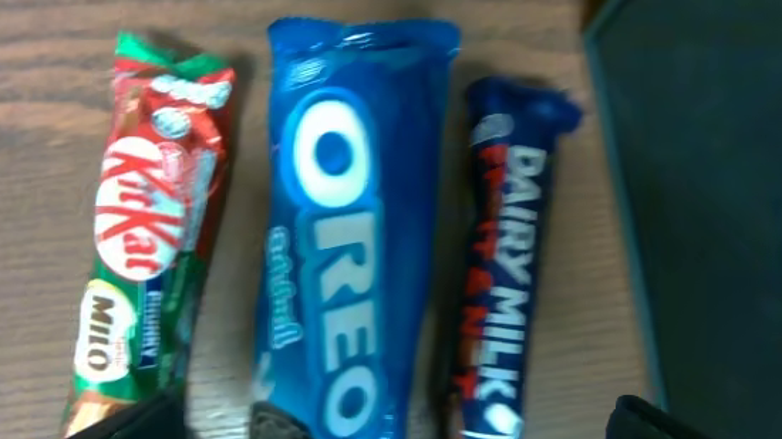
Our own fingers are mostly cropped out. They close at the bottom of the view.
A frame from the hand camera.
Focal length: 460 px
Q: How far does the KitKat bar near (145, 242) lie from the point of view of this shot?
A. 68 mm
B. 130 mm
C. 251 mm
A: B
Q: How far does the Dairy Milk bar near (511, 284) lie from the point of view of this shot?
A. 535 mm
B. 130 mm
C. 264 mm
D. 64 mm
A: B
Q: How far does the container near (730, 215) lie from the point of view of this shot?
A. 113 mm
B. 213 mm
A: A
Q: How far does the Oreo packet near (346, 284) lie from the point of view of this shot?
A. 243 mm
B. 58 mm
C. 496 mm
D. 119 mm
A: D
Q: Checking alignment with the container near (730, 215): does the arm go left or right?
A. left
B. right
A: B
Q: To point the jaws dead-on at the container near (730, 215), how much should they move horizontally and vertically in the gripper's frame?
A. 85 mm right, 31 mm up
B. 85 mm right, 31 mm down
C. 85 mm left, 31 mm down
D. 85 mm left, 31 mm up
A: A
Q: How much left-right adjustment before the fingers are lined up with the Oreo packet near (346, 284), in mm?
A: 11 mm left
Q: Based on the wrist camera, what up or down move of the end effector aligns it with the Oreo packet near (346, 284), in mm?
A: 13 mm up
